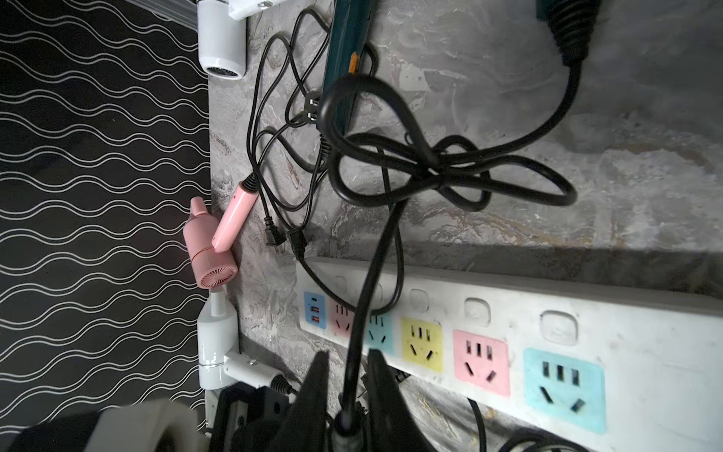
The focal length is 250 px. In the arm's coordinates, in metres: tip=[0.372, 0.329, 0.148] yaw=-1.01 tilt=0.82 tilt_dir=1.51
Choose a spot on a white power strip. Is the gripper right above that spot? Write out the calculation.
White power strip: at (621, 352)
Going straight down, the gripper lands at: (363, 367)
Gap right in the picture: about 0.076 m
Gap up in the picture: about -0.009 m, ignoring height (the point only appears above the landing spot because of the viewpoint)
Picture right, in the arm's axes = (cos(yaw), sin(yaw)) = (cos(-1.01), sin(-1.01)) = (0.532, -0.847)
Picture up, in the arm's axes = (-sin(yaw), cos(yaw)) = (0.847, 0.532)
Move = gap right * picture right + gap up * picture up = 0.076 * (0.532, -0.847) + (-0.009) * (0.847, 0.532) = (0.033, -0.069) m
Goal = tip + move = (0.372, 0.329) + (0.033, -0.069) = (0.405, 0.260) m
Length of the move = sqrt(0.033^2 + (-0.069)^2) = 0.076 m
Lined up (within 0.02 m)? 0.076 >= 0.02, so no
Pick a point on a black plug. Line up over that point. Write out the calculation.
Black plug: at (275, 237)
Going straight down, the gripper lands at: (363, 367)
Gap right in the picture: about -0.247 m
Gap up in the picture: about 0.024 m
Picture right, in the arm's axes = (cos(yaw), sin(yaw)) = (cos(-1.01), sin(-1.01)) = (0.532, -0.847)
Picture up, in the arm's axes = (-sin(yaw), cos(yaw)) = (0.847, 0.532)
Move = gap right * picture right + gap up * picture up = -0.247 * (0.532, -0.847) + 0.024 * (0.847, 0.532) = (-0.111, 0.222) m
Goal = tip + move = (0.372, 0.329) + (-0.111, 0.222) = (0.261, 0.551) m
Length of the move = sqrt((-0.111)^2 + 0.222^2) = 0.248 m
Lined up before moving (within 0.02 m)? 0.248 >= 0.02, so no
